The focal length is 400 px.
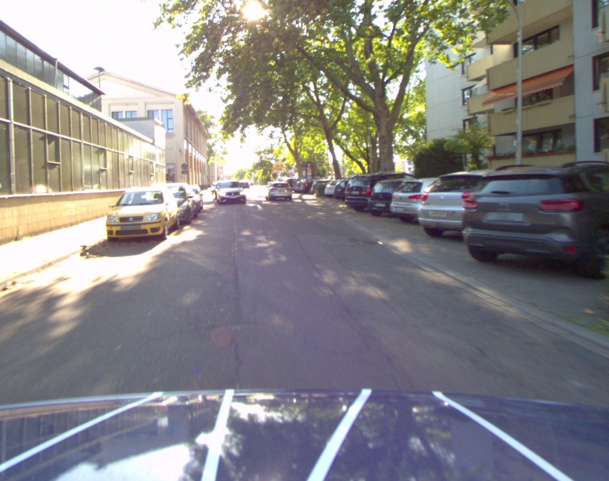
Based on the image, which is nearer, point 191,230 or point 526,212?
point 526,212

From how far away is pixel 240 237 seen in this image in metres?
11.8

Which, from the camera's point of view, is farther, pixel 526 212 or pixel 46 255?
pixel 46 255

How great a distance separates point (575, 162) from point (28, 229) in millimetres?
23253

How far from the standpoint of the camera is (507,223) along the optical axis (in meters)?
6.86

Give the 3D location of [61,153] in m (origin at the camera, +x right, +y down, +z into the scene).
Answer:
(-8.22, -2.88, 12.10)

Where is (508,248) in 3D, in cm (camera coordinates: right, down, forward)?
(293, 6, 683)

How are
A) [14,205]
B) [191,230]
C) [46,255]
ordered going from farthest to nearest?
1. [191,230]
2. [14,205]
3. [46,255]

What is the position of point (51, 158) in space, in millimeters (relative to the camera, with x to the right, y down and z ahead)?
(-8090, -2542, 11386)

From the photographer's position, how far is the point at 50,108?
1137 cm

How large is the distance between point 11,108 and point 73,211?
4.54 meters

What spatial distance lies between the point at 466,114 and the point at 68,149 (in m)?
34.9

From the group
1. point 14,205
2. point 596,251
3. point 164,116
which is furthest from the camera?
point 164,116

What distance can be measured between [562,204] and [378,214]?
32.4ft

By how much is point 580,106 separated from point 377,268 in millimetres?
17813

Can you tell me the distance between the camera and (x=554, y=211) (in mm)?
6447

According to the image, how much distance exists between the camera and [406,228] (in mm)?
14101

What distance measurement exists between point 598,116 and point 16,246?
2338 cm

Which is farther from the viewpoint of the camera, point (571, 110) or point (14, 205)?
point (571, 110)

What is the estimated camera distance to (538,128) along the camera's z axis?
23.0 m

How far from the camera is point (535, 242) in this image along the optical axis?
6.61 metres

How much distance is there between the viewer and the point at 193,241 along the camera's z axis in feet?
36.3

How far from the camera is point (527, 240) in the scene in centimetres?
669
